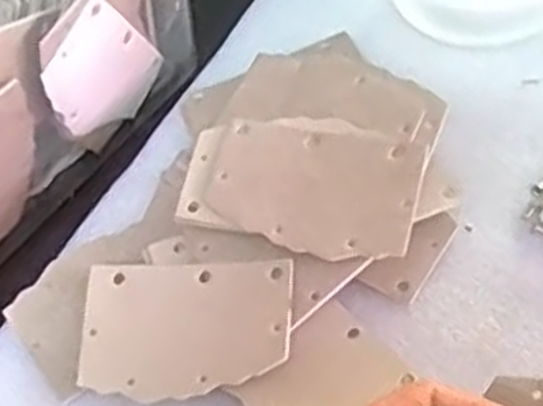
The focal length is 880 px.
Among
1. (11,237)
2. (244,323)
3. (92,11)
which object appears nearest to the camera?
(244,323)

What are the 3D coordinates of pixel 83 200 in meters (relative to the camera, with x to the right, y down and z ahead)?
(-0.088, -0.001, 0.419)

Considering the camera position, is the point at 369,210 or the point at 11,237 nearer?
the point at 369,210

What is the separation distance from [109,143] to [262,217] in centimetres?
11.7

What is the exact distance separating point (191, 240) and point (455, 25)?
0.567 ft

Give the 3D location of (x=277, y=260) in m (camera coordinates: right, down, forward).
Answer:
(0.002, 0.023, 0.350)

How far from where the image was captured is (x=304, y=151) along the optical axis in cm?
36.8

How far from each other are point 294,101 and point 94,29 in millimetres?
90

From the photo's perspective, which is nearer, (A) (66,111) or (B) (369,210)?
(B) (369,210)

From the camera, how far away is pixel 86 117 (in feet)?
1.345

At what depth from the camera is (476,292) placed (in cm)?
34.9

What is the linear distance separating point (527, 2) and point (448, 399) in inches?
9.91

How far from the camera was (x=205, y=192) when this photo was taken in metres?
0.366

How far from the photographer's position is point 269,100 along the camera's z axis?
1.287ft

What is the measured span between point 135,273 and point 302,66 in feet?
0.407

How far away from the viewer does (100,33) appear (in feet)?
1.265

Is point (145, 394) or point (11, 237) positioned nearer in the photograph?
point (145, 394)

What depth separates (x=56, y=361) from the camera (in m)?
0.357

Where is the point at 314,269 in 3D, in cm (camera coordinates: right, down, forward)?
(1.7, 2.6, 34.7)

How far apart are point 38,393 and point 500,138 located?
22.3cm

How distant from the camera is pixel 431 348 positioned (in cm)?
33.8

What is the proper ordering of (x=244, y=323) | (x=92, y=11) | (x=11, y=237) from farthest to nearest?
(x=11, y=237), (x=92, y=11), (x=244, y=323)

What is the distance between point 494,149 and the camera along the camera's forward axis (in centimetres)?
38.3
